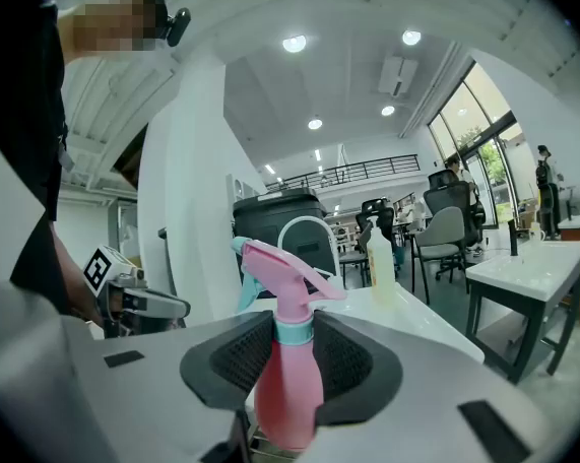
[request] What's the depth of the surface at (347, 169) in this frame?
(A) 212.8 inches (B) 103.0 inches (C) 439.8 inches (D) 909.1 inches
[reply] A
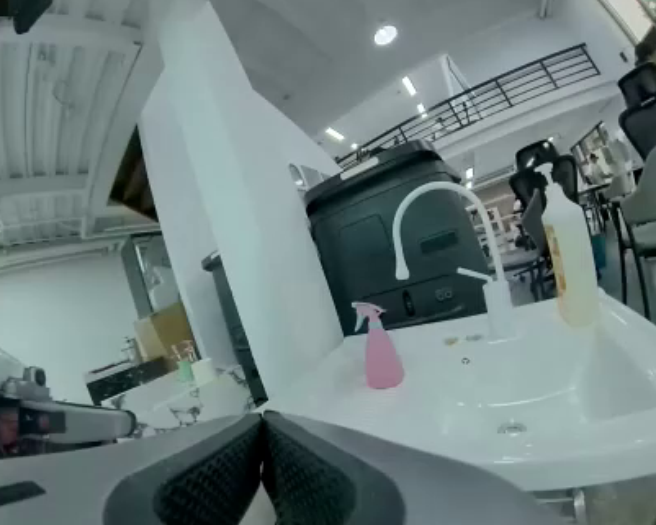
[request] What's the depth of the surface at (303, 76) in this frame?
(A) 743.5 inches (B) 168.7 inches (C) 1560.7 inches (D) 354.2 inches
[reply] B
